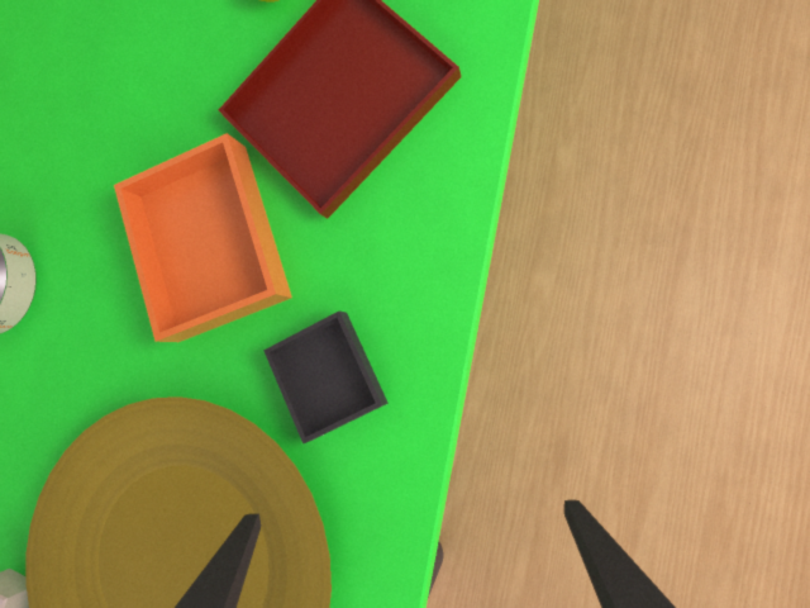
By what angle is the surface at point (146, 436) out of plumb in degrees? 75
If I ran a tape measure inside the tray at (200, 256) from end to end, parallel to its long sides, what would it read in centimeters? 11.5
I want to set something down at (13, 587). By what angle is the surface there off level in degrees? 89
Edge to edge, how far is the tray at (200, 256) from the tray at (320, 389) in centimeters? 2.9
